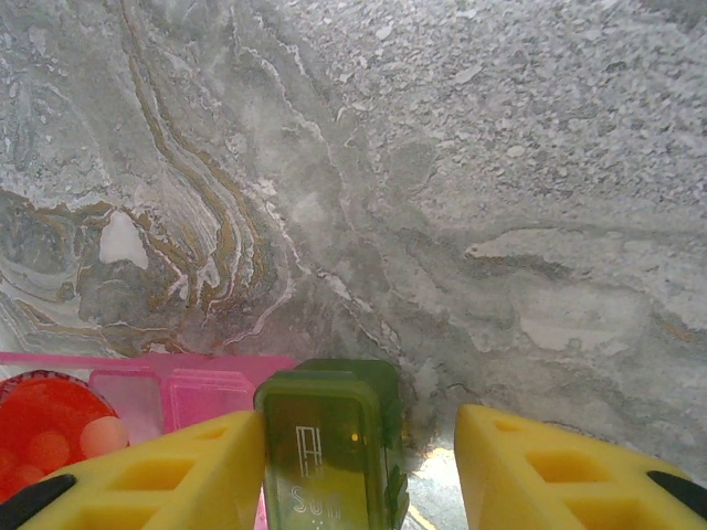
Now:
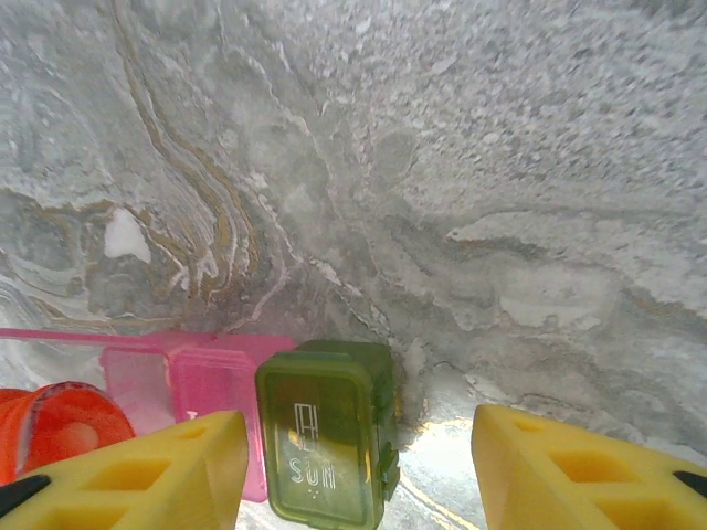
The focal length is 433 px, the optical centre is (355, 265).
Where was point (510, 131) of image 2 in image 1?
[537, 145]
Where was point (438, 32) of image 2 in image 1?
[462, 40]
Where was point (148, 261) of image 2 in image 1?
[145, 267]
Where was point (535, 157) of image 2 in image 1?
[562, 172]
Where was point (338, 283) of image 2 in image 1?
[347, 297]
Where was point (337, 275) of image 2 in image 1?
[346, 289]
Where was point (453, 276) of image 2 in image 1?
[471, 294]
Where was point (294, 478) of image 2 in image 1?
[296, 508]
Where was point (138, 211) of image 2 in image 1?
[137, 215]
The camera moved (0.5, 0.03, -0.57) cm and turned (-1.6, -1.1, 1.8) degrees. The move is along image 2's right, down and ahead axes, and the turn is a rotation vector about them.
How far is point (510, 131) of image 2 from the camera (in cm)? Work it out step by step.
In image 1: (537, 145)
Lens distortion: small
Corrected for the turn = (537, 145) rotated by (1.6, 1.1, -1.8) degrees = (544, 125)
Parallax in x = 544 − 510 = 34 px
Pixels from centre = 544 − 355 = 189 px
Depth = (focal length × move right − pixels from centre × move ahead) ÷ parallax = (433 × 0.5 − 189 × (-0.57)) ÷ 34 = (216.5 − (-107.73)) ÷ 34 = 324.23 ÷ 34 = 9.5 cm
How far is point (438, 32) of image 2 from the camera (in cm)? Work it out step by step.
In image 1: (462, 40)
Lens distortion: small
Corrected for the turn = (462, 40) rotated by (1.6, 1.1, -1.8) degrees = (465, 20)
Parallax in x = 465 − 438 = 27 px
Pixels from centre = 465 − 355 = 110 px
Depth = (focal length × move right − pixels from centre × move ahead) ÷ parallax = (433 × 0.5 − 110 × (-0.57)) ÷ 27 = (216.5 − (-62.7)) ÷ 27 = 279.2 ÷ 27 = 10.3 cm
